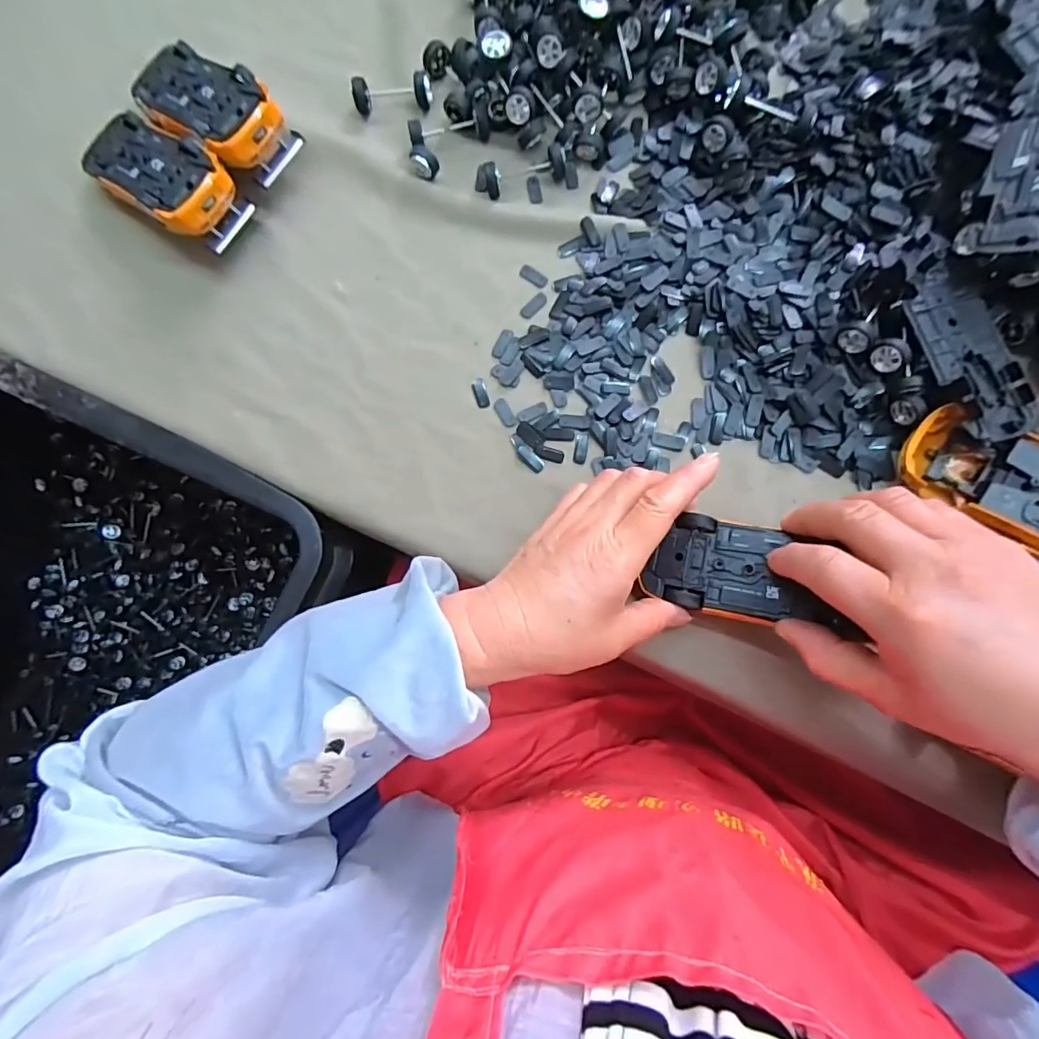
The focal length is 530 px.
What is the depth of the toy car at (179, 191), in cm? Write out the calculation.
Edges: (98, 133), (244, 226)
Actual size ≈ 11.4 cm
Size in pixels = √((244 − 98)² + (226 − 133)²) = 173 px
Distance from the camera = focal length × actual size ÷ size in pixels = 530 × 11.4 ÷ 173 = 34.9 cm
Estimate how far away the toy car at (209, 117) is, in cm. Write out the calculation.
Edges: (146, 65), (297, 152)
Actual size ≈ 11.6 cm
Size in pixels = √((297 − 146)² + (152 − 65)²) = 174 px
Distance from the camera = focal length × actual size ÷ size in pixels = 530 × 11.6 ÷ 174 = 35.3 cm
